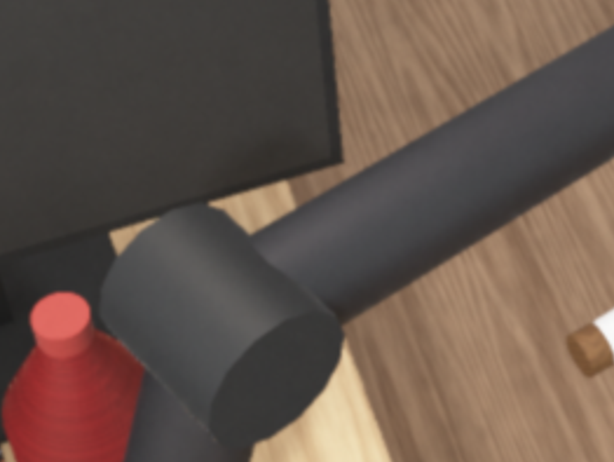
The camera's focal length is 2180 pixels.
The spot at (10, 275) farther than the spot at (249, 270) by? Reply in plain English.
Just about 54 centimeters.
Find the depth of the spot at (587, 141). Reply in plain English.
110 centimeters or so.
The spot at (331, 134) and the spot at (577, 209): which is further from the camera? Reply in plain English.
Probably the spot at (577, 209).
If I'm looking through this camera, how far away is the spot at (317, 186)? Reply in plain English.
Looks like 239 centimeters.
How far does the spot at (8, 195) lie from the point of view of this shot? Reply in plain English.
It's roughly 141 centimeters from the lens.
